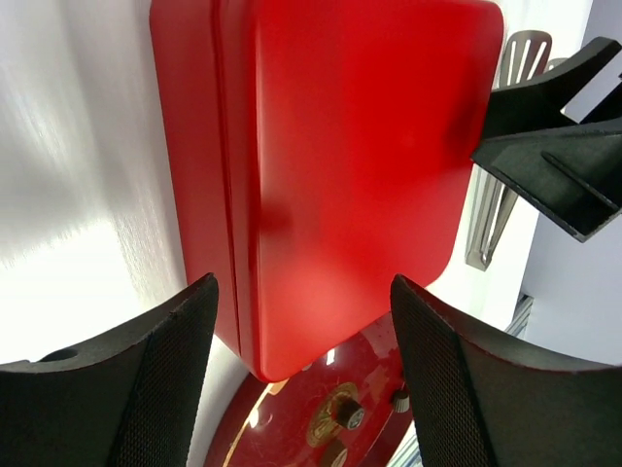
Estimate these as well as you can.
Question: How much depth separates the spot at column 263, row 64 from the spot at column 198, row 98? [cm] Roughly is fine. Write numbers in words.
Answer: Two centimetres.

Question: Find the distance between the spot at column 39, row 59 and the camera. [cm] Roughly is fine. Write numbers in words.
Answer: Fourteen centimetres.

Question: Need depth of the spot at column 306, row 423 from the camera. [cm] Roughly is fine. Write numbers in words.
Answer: Thirty-four centimetres.

